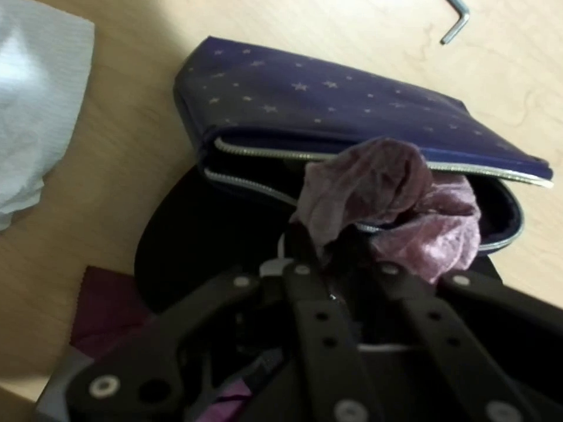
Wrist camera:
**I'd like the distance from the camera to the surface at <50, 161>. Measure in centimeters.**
I'd say 26 cm.

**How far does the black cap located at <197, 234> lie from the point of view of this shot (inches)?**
Its depth is about 11 in.

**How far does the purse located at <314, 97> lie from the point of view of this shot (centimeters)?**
Maybe 20 cm.

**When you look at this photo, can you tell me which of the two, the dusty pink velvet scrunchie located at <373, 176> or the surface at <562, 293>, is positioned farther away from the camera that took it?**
The surface at <562, 293>, I'd say.

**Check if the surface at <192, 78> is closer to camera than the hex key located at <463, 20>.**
yes

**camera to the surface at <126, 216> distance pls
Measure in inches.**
Approximately 12 in.

